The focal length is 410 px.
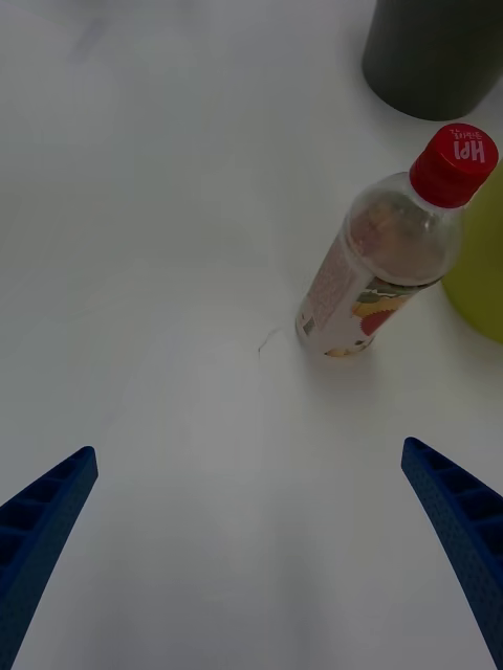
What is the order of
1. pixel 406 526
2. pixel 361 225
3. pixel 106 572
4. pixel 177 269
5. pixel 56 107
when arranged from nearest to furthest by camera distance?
pixel 361 225
pixel 106 572
pixel 406 526
pixel 177 269
pixel 56 107

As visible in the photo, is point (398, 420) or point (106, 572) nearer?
point (106, 572)

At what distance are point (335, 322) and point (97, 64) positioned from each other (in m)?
0.393

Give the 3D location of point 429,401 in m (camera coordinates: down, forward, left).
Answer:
(0.055, 0.353, -0.157)

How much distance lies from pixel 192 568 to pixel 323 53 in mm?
571

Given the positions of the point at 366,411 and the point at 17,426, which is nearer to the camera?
the point at 17,426

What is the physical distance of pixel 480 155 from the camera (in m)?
0.172

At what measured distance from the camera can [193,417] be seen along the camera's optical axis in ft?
1.047

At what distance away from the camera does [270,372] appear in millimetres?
343

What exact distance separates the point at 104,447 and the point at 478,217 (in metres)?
0.349

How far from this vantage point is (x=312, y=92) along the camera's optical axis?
47.5cm

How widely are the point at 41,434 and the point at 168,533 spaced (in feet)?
0.381

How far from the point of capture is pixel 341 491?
1.040 ft

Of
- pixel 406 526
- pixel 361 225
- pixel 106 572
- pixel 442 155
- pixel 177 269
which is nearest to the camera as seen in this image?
pixel 442 155

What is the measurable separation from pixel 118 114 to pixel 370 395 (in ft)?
1.218

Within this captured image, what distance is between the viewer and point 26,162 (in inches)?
15.07

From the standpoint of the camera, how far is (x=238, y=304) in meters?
0.360

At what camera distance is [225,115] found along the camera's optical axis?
17.35 inches

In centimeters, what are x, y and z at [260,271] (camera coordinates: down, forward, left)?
(-6.1, 37.6, -1.2)

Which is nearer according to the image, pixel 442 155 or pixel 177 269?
pixel 442 155

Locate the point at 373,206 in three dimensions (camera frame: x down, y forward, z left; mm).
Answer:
(-68, 213, -66)

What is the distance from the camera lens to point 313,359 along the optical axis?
353 millimetres

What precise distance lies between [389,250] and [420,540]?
23.2 centimetres
